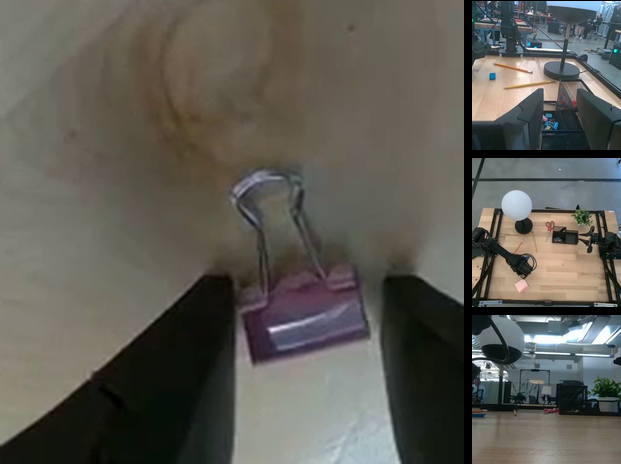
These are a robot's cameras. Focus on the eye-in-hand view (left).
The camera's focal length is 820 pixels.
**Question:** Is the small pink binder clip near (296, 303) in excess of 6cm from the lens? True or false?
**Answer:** True.

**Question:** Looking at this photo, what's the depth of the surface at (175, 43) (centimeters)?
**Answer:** 8.2cm.

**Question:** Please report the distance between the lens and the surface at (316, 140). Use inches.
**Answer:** 3.4in.

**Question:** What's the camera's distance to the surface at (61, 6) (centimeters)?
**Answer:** 7.9cm.

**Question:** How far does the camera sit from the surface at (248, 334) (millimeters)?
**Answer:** 97mm.

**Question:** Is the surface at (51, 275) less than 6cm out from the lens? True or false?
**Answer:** False.

